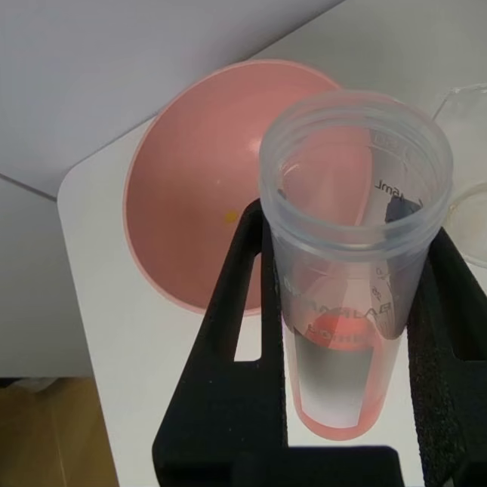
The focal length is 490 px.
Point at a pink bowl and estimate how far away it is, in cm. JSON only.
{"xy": [192, 176], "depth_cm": 32.3}
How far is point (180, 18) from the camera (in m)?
0.326
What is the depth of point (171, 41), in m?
0.339
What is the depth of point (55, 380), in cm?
126.3
